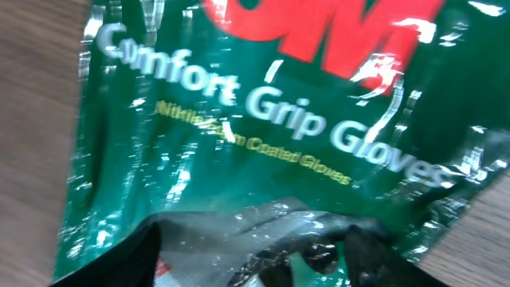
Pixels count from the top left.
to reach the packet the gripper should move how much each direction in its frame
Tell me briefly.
Go 0.00 m left, 0.03 m up and 0.01 m forward.

